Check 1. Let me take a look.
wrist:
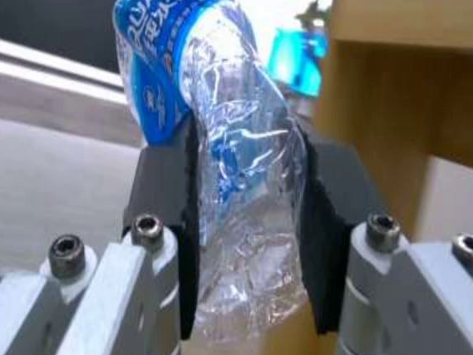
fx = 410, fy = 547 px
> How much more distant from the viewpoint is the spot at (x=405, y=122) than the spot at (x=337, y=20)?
158 millimeters.
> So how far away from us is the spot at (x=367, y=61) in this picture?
889 millimeters.
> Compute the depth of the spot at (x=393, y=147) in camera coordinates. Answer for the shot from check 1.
1003 millimeters.
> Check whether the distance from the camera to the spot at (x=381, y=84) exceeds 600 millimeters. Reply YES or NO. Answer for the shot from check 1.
YES.
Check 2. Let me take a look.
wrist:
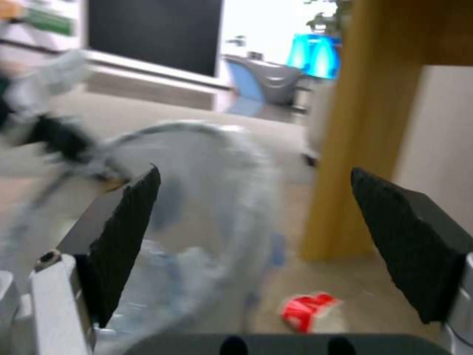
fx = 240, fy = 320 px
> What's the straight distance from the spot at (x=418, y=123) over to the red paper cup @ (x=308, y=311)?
913 millimeters.
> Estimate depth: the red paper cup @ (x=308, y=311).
565 millimeters.
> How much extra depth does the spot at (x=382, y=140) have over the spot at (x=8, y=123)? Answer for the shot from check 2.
625 millimeters.
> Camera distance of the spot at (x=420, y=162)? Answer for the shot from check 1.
1074 millimeters.
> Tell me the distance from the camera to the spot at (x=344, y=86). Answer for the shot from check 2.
709 millimeters.
